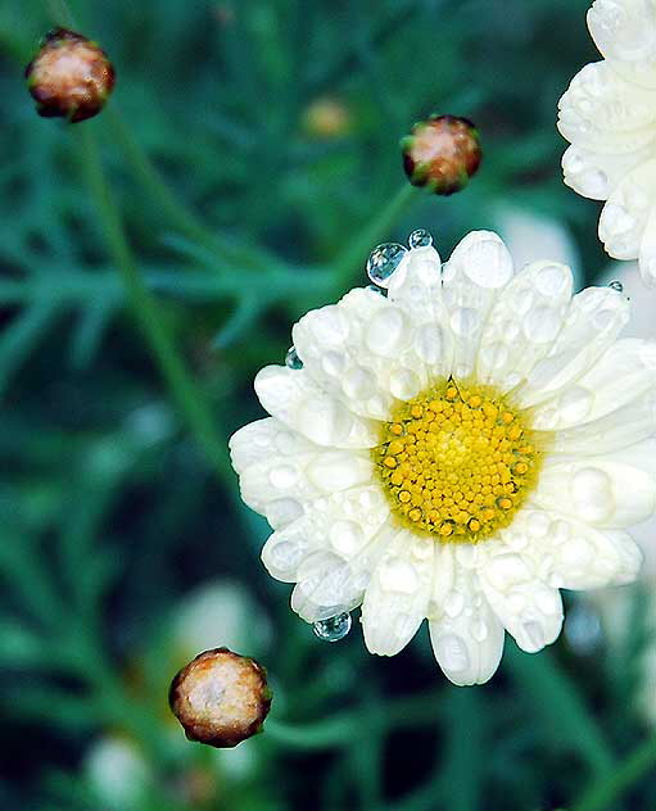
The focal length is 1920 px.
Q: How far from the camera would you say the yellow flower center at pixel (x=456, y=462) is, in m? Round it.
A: about 0.17 m
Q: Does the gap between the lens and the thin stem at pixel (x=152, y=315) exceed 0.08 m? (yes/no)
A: yes
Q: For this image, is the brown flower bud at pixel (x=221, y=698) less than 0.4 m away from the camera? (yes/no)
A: yes
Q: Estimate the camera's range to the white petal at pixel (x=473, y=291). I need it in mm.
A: about 168 mm
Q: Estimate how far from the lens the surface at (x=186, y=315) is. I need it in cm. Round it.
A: about 28 cm
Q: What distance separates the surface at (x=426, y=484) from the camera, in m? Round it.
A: about 0.17 m
